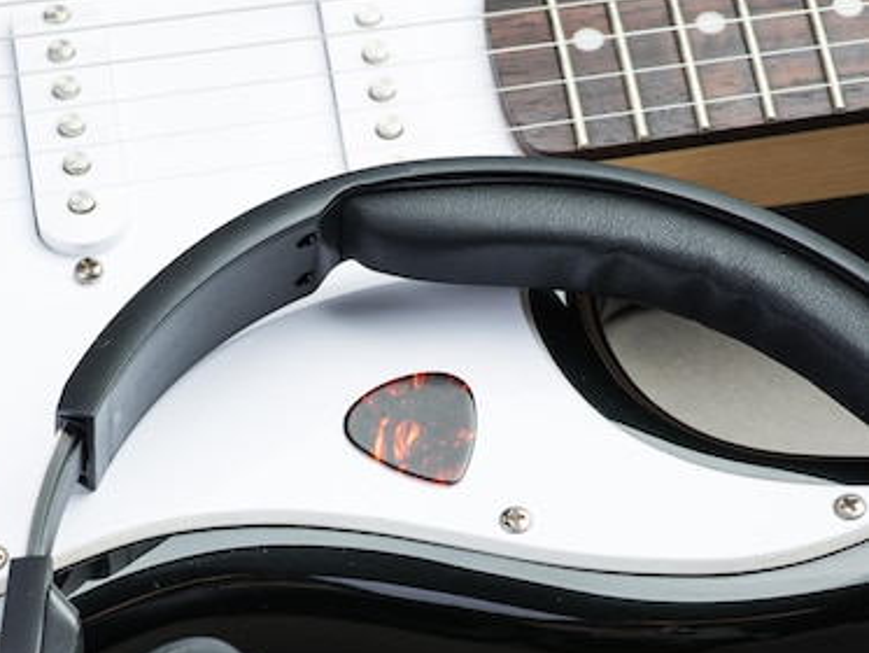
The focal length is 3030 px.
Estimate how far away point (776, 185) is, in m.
0.74
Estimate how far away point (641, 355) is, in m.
0.78
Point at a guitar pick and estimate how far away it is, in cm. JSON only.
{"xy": [418, 425], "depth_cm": 69.8}
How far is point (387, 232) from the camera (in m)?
0.68
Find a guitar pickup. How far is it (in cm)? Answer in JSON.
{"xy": [71, 127], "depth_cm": 72.8}
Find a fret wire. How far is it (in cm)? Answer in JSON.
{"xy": [562, 54], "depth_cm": 73.8}
